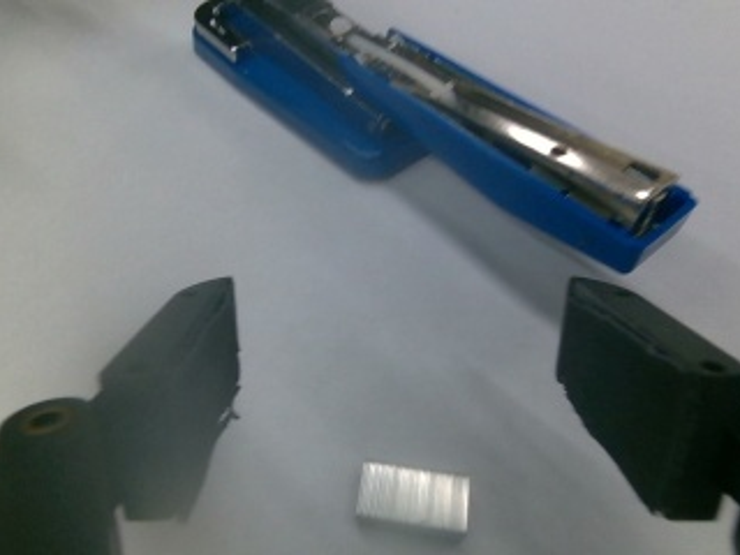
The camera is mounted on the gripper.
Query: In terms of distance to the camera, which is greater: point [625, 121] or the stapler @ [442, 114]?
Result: Point [625, 121].
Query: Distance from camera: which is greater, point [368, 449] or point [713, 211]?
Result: Point [713, 211].
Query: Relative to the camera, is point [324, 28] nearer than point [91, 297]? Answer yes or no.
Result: No.
